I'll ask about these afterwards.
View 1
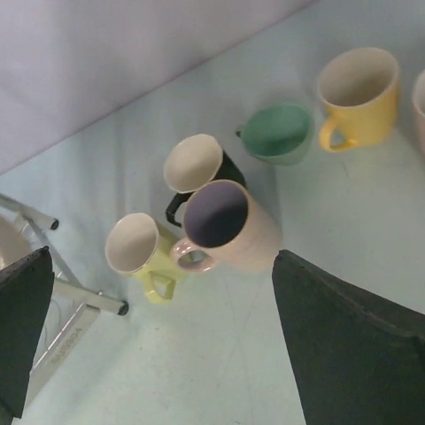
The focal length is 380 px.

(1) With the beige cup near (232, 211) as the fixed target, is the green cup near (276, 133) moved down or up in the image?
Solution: Down.
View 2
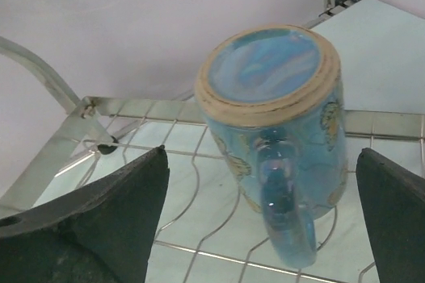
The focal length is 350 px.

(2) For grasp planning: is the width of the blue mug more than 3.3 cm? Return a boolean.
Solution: True
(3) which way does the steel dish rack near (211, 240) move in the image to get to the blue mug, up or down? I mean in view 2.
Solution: Up.
